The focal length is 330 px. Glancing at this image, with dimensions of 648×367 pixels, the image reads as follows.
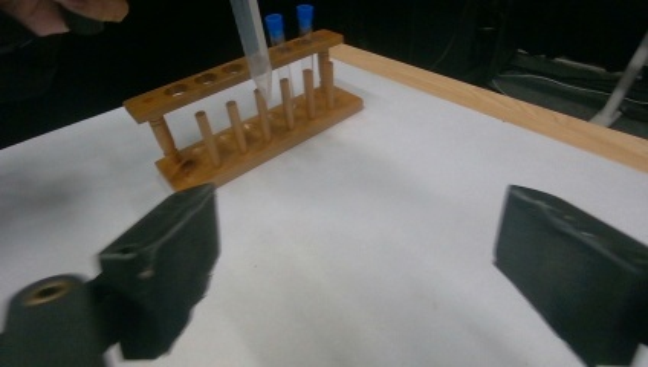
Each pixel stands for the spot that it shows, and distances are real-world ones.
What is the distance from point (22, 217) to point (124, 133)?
14.4 centimetres

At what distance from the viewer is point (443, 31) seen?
138.1 centimetres

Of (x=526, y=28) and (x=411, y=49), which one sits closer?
(x=411, y=49)

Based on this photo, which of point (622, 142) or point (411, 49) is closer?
point (622, 142)

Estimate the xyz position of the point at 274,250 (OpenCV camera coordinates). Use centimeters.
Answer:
(-3.9, 5.4, 26.7)

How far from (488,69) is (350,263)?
161.6cm

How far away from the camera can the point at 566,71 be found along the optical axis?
1.766 metres

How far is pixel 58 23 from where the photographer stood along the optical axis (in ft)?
0.775

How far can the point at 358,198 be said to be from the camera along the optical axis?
1.000 ft

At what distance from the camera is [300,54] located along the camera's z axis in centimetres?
35.8

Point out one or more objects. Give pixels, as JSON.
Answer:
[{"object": "wooden rack", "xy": [252, 115]}]

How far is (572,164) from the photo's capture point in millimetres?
318

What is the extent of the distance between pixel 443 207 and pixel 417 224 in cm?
3.2

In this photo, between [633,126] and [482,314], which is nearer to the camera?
[482,314]

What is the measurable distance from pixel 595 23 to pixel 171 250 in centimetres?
225.7

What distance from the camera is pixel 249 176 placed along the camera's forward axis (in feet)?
1.108

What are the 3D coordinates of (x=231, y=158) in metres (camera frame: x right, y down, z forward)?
(-0.093, -0.025, 0.338)

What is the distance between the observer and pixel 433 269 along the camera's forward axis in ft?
0.801
